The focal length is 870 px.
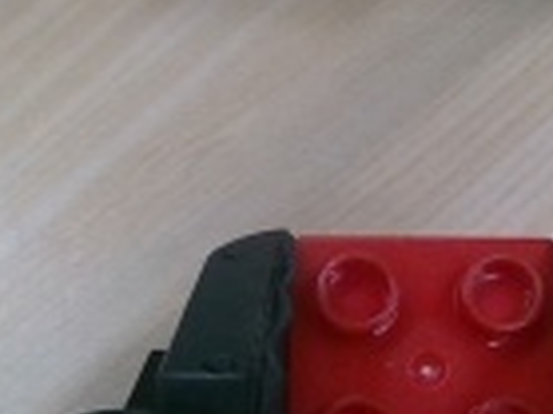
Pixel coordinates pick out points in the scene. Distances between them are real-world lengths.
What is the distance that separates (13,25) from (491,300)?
103mm

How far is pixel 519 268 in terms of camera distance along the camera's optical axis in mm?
93

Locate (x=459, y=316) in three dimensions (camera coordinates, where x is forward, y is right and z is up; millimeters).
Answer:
(91, 20, -12)

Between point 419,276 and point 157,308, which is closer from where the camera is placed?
point 419,276

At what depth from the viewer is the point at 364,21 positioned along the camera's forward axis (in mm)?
155

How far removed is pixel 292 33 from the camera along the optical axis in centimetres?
15.5

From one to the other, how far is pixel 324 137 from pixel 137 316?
0.04 meters

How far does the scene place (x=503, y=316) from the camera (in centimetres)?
9.2

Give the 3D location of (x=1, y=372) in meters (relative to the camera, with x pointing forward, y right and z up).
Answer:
(0.134, -0.041, -0.025)

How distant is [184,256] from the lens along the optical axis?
0.14 meters

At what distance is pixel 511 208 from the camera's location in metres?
0.14

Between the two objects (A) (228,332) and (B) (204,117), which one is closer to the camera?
(A) (228,332)

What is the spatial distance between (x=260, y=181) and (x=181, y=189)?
0.01 meters

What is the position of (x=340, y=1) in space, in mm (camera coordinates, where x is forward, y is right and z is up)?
(157, 12, 36)

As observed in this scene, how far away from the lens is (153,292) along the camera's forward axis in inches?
5.43

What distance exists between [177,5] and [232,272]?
0.08 meters

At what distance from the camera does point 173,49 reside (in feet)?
0.51

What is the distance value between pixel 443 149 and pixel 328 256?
5.7 centimetres

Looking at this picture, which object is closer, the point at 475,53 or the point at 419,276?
the point at 419,276

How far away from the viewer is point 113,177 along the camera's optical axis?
5.73 inches
